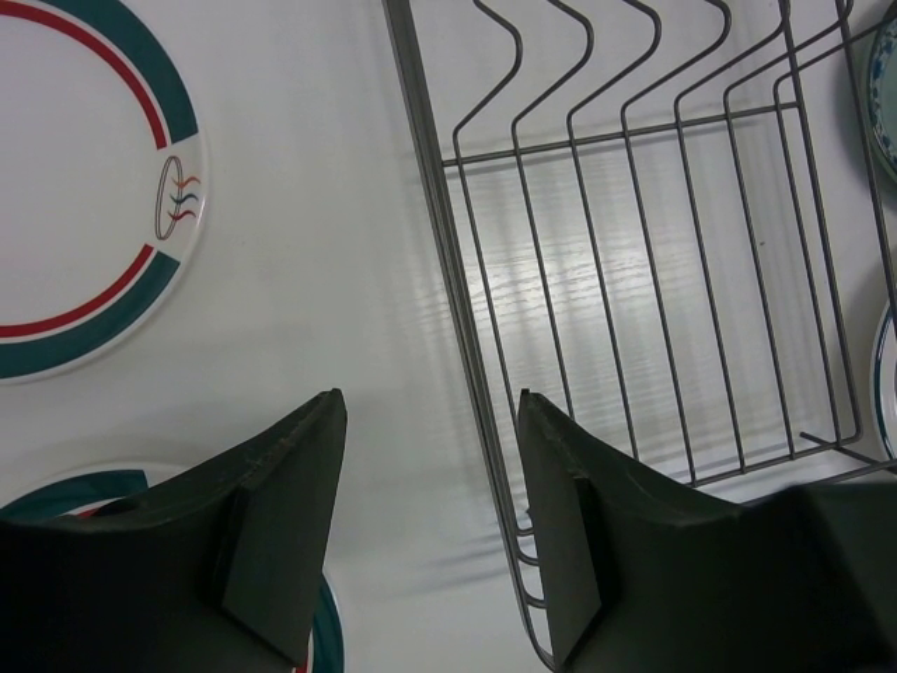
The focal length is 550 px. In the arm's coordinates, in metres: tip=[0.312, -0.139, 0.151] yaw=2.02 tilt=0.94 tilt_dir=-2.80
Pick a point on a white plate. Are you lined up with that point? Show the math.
White plate: pixel (104, 174)
Going straight down, the gripper lands at: (399, 388)
Offset right in the picture ≈ -0.142 m
Offset up in the picture ≈ 0.105 m
Picture right, in the arm's axes = (cos(yaw), sin(yaw)) = (cos(2.02), sin(2.02)) = (-0.434, 0.901)
Picture up, in the arm's axes = (-sin(yaw), cos(yaw)) = (-0.901, -0.434)
Move = offset right × picture right + offset up × picture up = -0.142 × (-0.434, 0.901) + 0.105 × (-0.901, -0.434) = (-0.033, -0.174) m
New position = tip + move = (0.312, -0.139) + (-0.033, -0.174) = (0.279, -0.313) m
Distance to move = √((-0.033)² + (-0.174)²) = 0.177 m
Lined up (within 0.02 m)? 0.177 ≥ 0.02, so no
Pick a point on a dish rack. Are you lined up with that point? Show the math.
Dish rack: pixel (680, 314)
Going straight down, the gripper lands at: (399, 388)
Offset right in the picture ≈ 0.159 m
Offset up in the picture ≈ 0.040 m
Picture right, in the arm's axes = (cos(yaw), sin(yaw)) = (cos(2.02), sin(2.02)) = (-0.434, 0.901)
Picture up, in the arm's axes = (-sin(yaw), cos(yaw)) = (-0.901, -0.434)
Move = offset right × picture right + offset up × picture up = 0.159 × (-0.434, 0.901) + 0.040 × (-0.901, -0.434) = (-0.105, 0.126) m
New position = tip + move = (0.312, -0.139) + (-0.105, 0.126) = (0.207, -0.013) m
Distance to move = √((-0.105)² + 0.126²) = 0.164 m
Lined up (within 0.02 m)? 0.164 ≥ 0.02, so no
